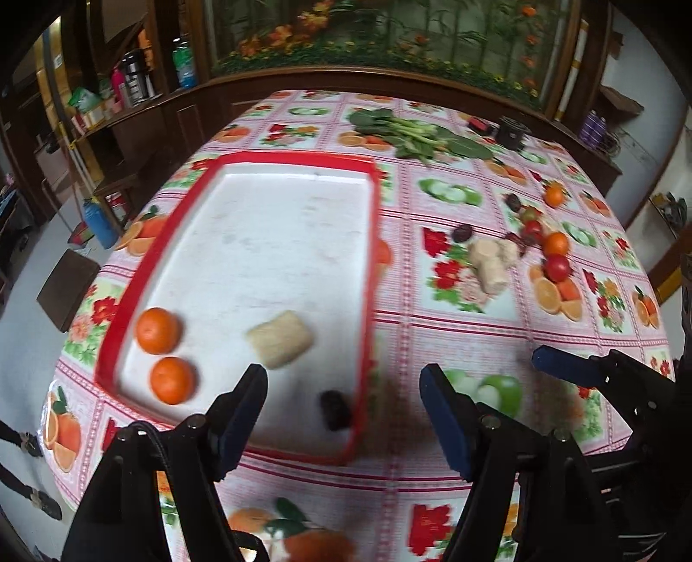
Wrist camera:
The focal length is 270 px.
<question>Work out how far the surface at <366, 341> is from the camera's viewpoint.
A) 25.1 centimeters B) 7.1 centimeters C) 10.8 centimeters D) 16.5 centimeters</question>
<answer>D)</answer>
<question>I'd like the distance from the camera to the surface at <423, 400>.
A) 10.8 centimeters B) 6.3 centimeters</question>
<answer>A)</answer>
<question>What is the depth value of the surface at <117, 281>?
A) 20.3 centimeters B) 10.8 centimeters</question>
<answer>A)</answer>
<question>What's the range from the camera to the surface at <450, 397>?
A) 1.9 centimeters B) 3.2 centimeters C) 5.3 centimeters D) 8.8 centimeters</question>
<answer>D)</answer>
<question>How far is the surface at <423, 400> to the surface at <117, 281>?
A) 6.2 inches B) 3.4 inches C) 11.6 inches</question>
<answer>C)</answer>
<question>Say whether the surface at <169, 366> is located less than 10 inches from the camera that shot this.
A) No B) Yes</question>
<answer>B)</answer>
